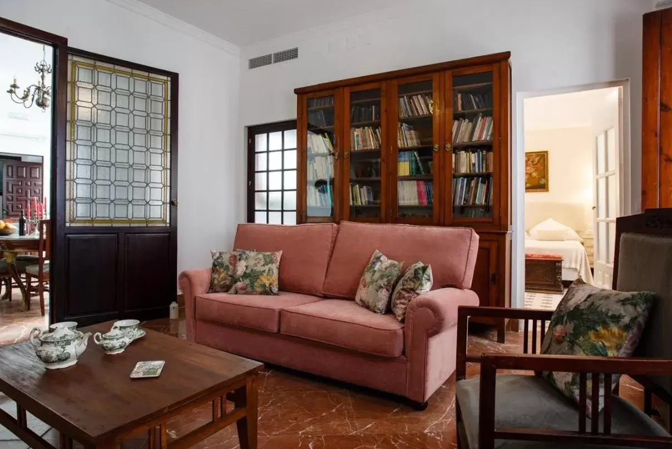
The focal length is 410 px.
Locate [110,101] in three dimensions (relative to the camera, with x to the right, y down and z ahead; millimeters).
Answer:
(-2117, -1159, 3780)

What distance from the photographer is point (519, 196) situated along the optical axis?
356 cm

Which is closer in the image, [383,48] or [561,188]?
[383,48]

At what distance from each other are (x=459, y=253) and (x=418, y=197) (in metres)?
1.08

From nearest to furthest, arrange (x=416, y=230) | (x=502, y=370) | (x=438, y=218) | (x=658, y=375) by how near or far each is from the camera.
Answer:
(x=658, y=375) < (x=502, y=370) < (x=416, y=230) < (x=438, y=218)

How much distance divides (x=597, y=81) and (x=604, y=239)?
2053 mm

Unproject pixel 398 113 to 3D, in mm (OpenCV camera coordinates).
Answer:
(549, -979, 3634)

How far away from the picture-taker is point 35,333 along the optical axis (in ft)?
5.26

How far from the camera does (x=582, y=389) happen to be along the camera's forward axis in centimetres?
107

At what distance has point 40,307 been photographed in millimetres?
4225

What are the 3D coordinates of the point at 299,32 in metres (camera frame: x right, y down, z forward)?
(-0.41, -2.15, 4.57)

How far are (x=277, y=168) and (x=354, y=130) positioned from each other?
4.42 ft

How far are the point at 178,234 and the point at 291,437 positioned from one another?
3054 mm

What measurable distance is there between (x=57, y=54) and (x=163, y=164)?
1278 millimetres

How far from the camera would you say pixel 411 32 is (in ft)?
13.0

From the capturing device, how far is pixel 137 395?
133cm

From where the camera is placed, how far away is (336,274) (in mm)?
2932

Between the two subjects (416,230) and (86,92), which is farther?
(86,92)

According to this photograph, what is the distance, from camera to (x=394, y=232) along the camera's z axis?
112 inches

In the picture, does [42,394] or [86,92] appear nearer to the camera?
[42,394]

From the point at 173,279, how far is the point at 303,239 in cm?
180

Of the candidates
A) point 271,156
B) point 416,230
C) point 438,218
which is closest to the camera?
point 416,230

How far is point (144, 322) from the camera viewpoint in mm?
3883
